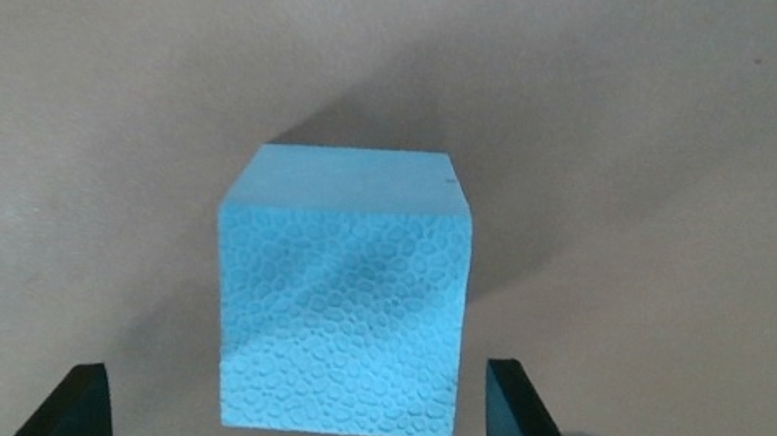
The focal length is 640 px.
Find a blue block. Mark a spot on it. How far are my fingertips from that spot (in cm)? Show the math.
Where the fingertips would meet: pixel (298, 373), depth ≈ 16.4 cm
Blue block: pixel (342, 241), depth ≈ 14.2 cm
Ahead = object depth − fingertip depth = 14.2 − 16.4 = -2.2 cm
Right of the fingertips ≈ 1.1 cm
Down from the fingertips ≈ -3.7 cm
Total distance = √(ahead² + right² + down²) = √((-2.2)² + 1.1² + (-3.7)²) = 4.4 cm
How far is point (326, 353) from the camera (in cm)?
14.7
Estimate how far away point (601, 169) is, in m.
0.201
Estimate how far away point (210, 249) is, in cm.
21.3
